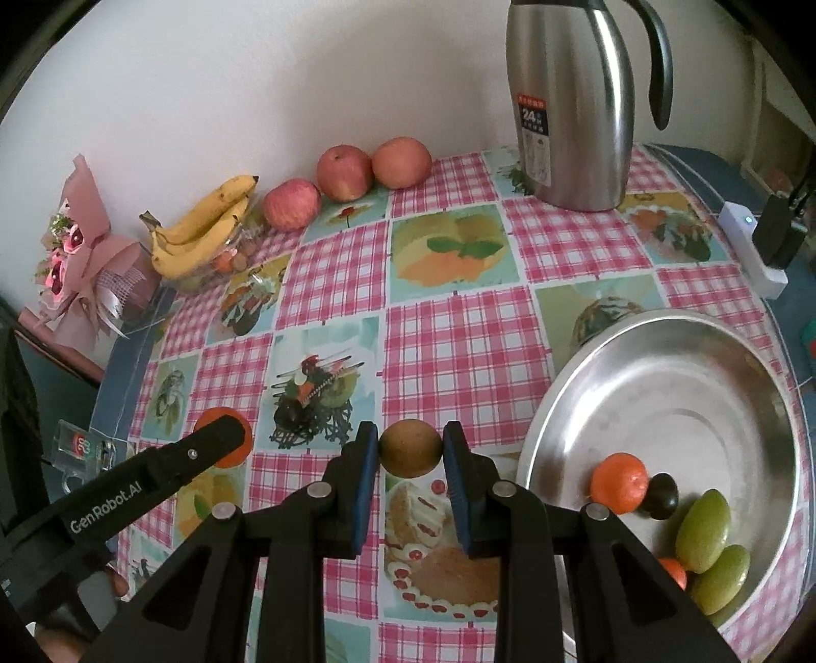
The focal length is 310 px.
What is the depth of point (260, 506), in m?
0.21
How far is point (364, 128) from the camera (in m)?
0.33
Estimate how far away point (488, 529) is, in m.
0.07
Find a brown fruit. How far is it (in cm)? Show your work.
Location: (410, 448)
Opposite edges: (410, 418), (410, 479)
Span in pixels = 479 − 418 = 61 px
Actual span ≈ 2.5 cm
Depth = focal length × actual span ÷ span in pixels = 310 × 2.5 ÷ 61 = 12.7 cm
